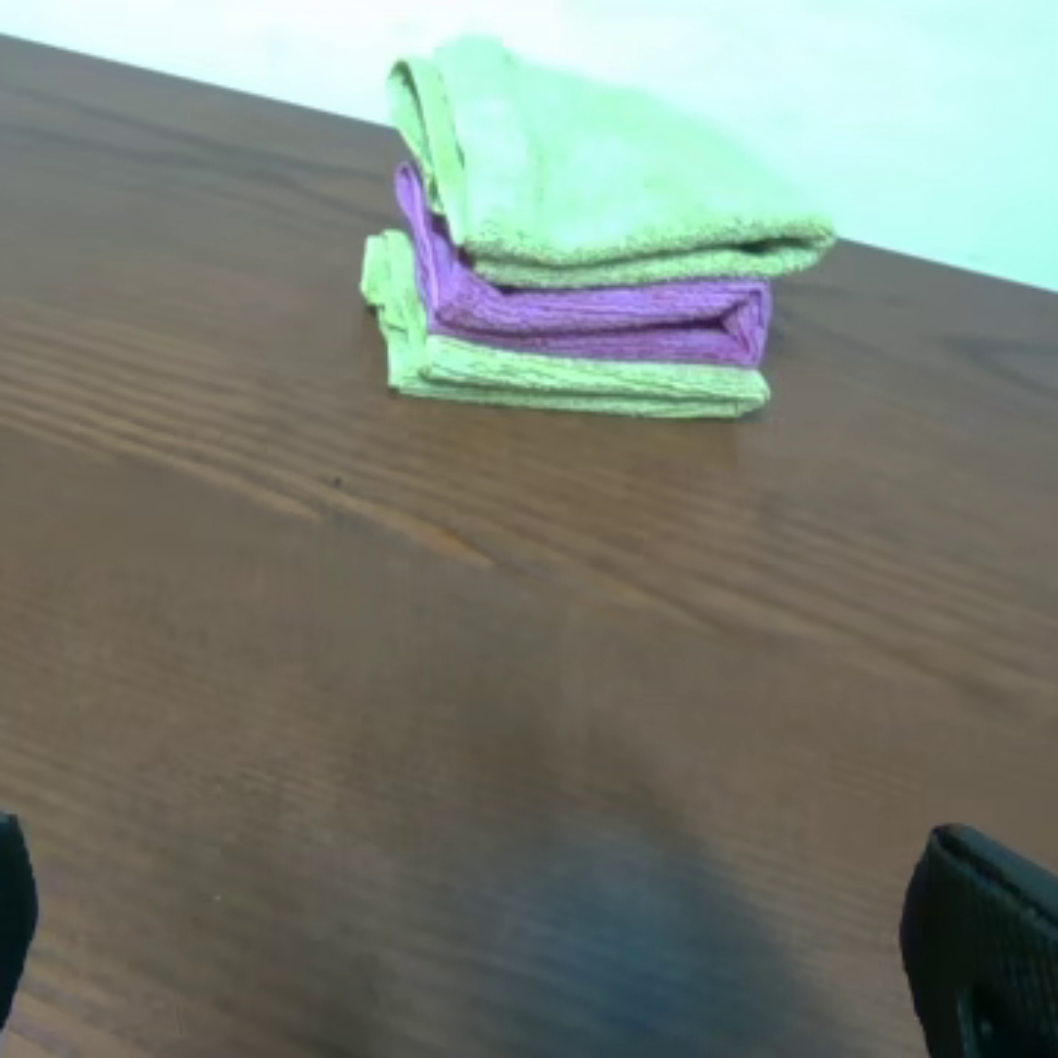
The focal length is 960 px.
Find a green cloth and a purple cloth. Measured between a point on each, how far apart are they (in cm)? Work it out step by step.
Green cloth: at (595, 192), depth: about 35.1 cm
Purple cloth: at (695, 321), depth: about 37.6 cm
Gap across the image: about 6.0 cm
Depth gap = 37.6 - 35.1 = 2.5 cm
Distance = sqrt(gap across the image^2 + depth gap^2) = sqrt(6.0^2 + 2.5^2) = 6.5 cm
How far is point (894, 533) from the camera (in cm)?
37.2
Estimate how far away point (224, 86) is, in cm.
59.9
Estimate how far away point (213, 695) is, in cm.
27.2
